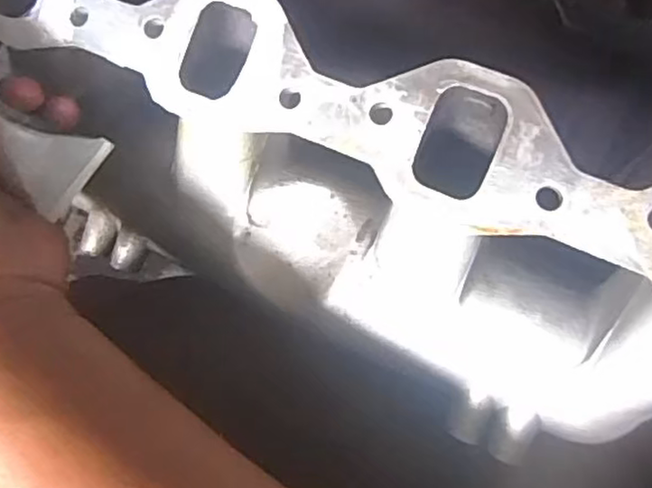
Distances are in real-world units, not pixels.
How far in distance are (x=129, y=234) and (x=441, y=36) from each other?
19.0cm

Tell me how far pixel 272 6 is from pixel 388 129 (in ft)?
0.23

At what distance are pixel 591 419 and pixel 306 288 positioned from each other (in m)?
0.14

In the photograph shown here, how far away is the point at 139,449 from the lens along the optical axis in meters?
0.23

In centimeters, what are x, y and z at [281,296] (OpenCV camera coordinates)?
(-2.1, 2.4, 31.6)

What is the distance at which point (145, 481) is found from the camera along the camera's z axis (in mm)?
221

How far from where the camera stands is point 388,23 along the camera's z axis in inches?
12.37

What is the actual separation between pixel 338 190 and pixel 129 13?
123 mm

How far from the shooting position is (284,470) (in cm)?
37.6

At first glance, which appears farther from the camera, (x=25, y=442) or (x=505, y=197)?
(x=505, y=197)

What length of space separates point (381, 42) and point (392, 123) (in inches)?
3.35

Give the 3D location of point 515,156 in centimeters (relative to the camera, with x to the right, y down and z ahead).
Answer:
(6.9, -3.3, 23.8)

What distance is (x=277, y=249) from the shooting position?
314mm

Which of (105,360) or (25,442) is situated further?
(105,360)

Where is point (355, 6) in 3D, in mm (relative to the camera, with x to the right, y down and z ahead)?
(14, -117, 310)

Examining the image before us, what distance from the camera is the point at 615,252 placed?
0.23 meters

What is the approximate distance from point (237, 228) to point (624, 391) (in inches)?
7.10

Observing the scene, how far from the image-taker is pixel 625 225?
230 millimetres

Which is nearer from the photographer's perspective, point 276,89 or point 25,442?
point 25,442

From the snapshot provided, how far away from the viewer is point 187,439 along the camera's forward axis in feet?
0.81

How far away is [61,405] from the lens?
8.89 inches
